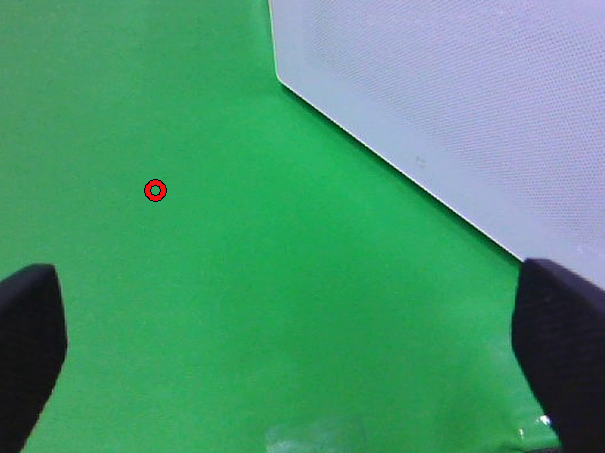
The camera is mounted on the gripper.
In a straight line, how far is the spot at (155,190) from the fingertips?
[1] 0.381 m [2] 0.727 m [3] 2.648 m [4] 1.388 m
1
